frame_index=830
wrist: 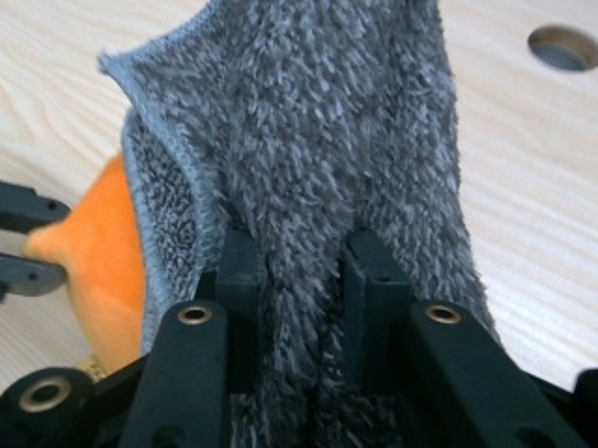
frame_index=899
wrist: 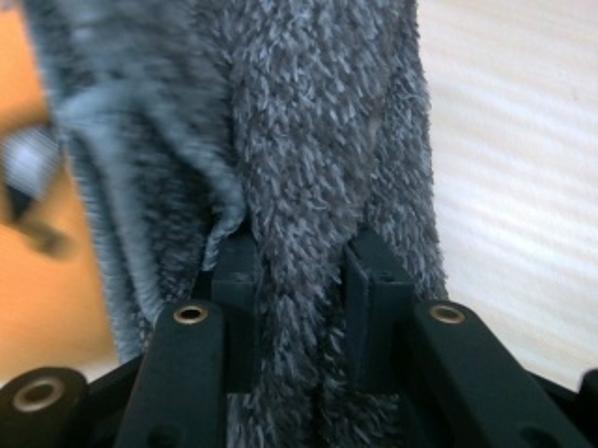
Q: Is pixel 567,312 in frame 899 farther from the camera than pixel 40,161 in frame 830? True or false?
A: False
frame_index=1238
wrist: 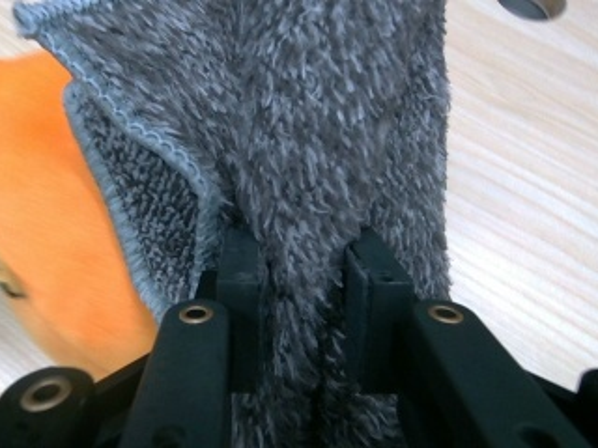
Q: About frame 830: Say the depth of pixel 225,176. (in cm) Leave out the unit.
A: 9.3
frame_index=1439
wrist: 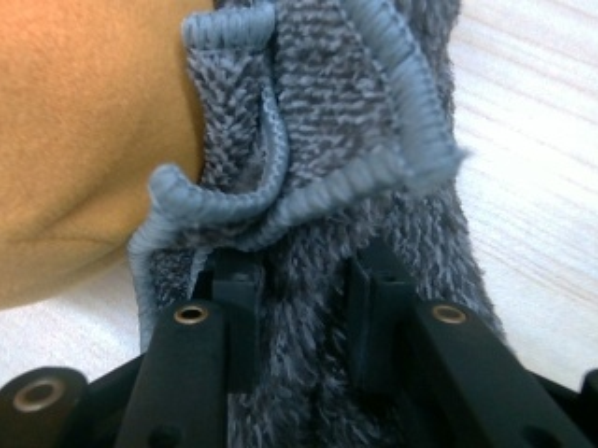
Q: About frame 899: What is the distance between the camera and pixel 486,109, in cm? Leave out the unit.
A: 18.3
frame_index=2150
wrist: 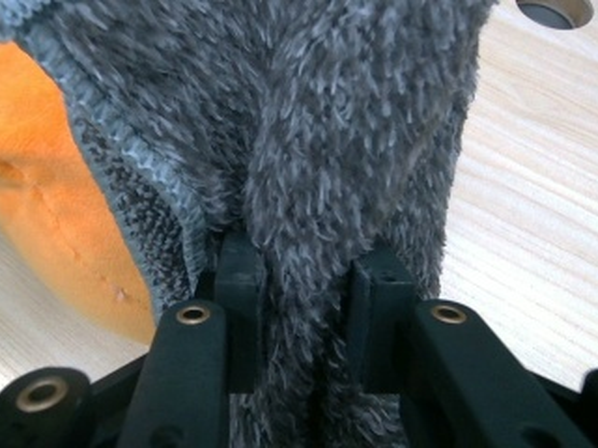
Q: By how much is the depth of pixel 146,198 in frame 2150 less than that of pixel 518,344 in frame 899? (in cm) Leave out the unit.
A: 6.5
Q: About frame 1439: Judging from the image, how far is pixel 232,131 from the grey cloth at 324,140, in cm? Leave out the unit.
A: 1.9
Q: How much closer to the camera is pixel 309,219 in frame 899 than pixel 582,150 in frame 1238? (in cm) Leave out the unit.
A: 16.8
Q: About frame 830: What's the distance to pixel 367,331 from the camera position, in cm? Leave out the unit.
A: 7.7
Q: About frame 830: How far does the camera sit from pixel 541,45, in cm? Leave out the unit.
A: 31.5
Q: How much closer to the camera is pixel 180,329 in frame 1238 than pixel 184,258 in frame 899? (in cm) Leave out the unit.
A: 2.8
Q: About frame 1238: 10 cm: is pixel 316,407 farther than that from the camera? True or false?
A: False
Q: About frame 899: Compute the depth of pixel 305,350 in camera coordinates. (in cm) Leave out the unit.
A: 8.2
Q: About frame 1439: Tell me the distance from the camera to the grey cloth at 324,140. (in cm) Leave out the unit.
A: 8.5
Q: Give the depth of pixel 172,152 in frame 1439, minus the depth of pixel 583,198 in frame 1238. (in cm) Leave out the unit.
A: -14.4
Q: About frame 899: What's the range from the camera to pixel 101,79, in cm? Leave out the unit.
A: 8.3
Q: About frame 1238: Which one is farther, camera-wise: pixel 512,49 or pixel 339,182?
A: pixel 512,49
